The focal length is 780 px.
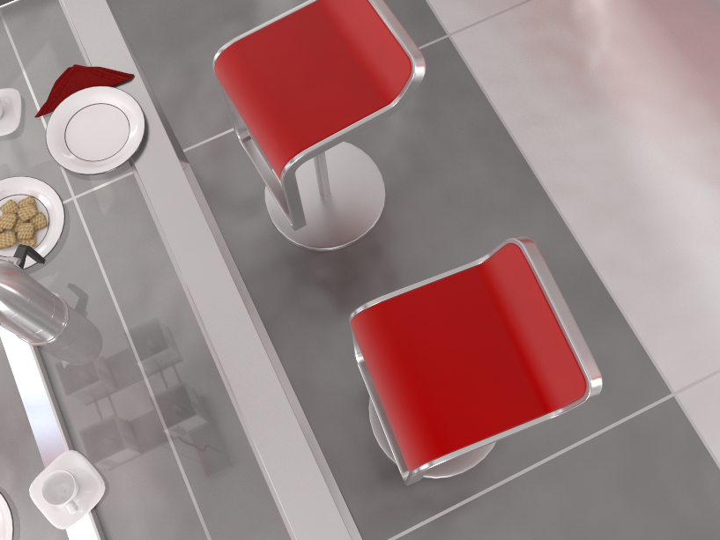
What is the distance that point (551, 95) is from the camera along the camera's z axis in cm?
283

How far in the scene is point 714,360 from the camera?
2504 mm

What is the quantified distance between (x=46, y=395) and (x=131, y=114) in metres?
0.62

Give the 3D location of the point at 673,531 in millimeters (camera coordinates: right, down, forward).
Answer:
(934, 780, 2339)

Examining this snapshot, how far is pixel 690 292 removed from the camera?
258cm

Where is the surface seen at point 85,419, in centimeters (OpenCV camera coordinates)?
(-53, 29, 149)

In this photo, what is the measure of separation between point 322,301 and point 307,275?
106mm

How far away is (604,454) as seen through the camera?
2.42 meters

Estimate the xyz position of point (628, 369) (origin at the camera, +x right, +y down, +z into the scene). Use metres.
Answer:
(0.86, 0.32, 2.50)

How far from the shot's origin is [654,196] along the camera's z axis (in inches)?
106

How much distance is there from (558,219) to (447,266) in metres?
0.42

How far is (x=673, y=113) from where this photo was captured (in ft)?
9.18

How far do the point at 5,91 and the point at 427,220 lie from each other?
142 centimetres

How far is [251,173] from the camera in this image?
109 inches

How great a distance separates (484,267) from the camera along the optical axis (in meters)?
1.84

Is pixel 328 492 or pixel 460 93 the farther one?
pixel 460 93

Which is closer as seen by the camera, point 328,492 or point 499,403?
point 328,492

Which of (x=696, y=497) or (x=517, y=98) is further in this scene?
(x=517, y=98)

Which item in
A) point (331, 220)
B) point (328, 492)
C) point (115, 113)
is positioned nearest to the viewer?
point (328, 492)

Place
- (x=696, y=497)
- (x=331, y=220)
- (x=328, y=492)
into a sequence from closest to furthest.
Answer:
(x=328, y=492)
(x=696, y=497)
(x=331, y=220)

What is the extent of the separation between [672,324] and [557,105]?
872mm

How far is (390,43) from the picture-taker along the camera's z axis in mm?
1945

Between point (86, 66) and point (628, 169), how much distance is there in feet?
6.03
